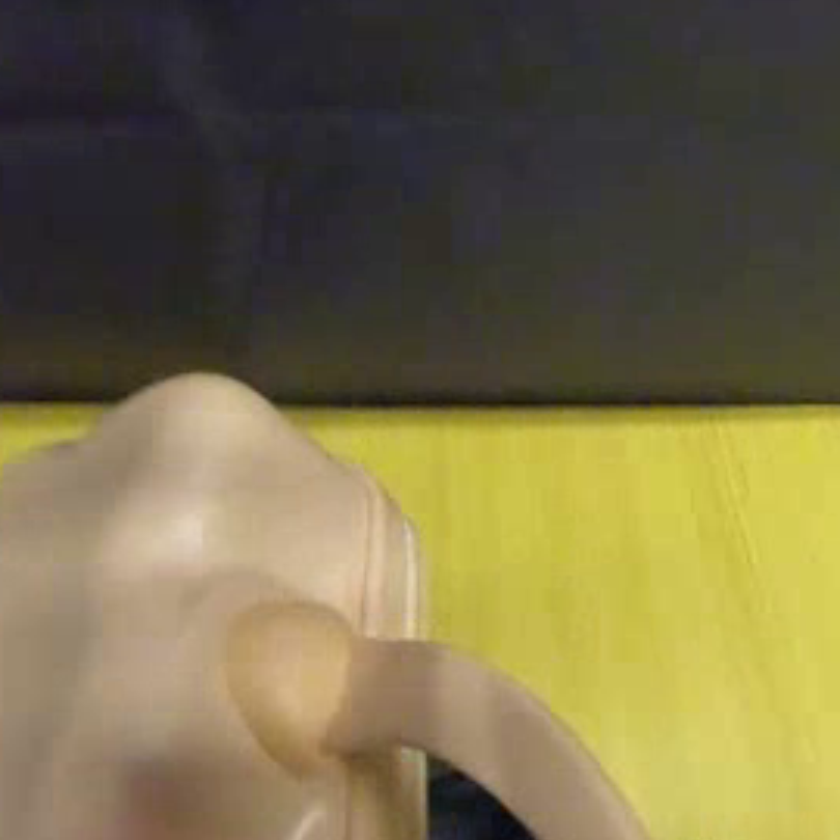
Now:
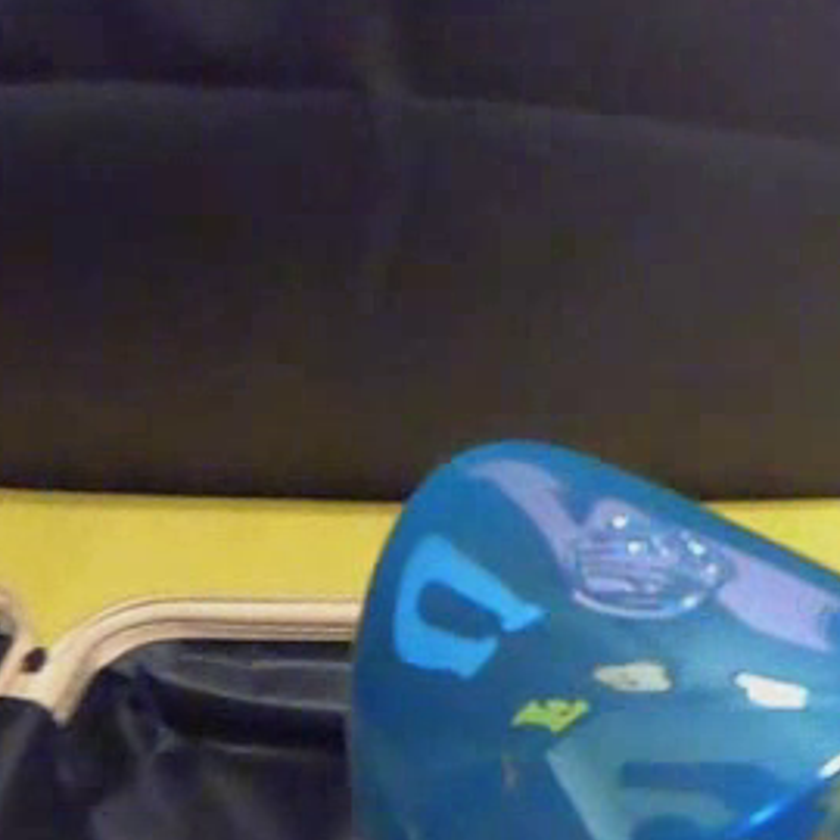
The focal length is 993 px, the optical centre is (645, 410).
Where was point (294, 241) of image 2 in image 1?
[139, 263]
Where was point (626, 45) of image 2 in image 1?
[522, 45]
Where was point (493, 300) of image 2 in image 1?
[375, 300]
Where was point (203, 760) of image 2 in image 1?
hidden
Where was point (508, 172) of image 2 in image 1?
[376, 187]
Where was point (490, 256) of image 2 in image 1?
[365, 265]
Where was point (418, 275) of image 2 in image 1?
[286, 284]
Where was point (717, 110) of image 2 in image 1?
[640, 113]
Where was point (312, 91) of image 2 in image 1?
[120, 124]
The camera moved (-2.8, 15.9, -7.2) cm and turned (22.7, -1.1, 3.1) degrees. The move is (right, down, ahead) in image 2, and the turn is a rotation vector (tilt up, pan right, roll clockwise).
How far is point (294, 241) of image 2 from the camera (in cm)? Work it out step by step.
Same point in image 1: (139, 263)
Lens distortion: too large to triangulate
Depth by eye ≈ 39.2 cm
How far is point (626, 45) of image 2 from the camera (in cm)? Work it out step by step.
Same point in image 1: (522, 45)
Lens distortion: too large to triangulate
Depth by eye ≈ 36.8 cm
